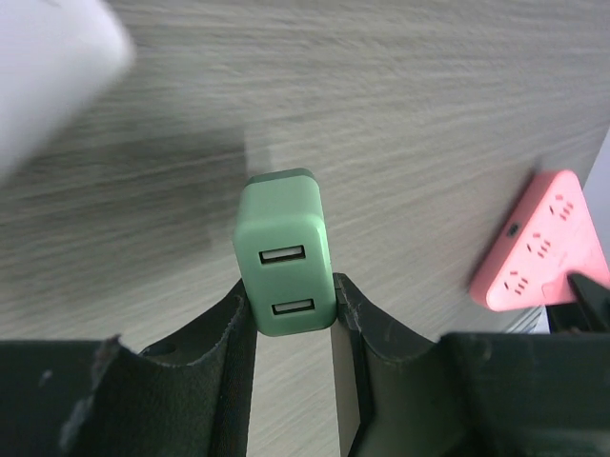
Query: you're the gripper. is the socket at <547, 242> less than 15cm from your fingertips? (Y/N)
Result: N.
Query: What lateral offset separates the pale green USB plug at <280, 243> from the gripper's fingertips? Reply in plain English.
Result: From here, 0.4cm left.
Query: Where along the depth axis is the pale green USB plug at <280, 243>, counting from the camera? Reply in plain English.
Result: 10.3cm.
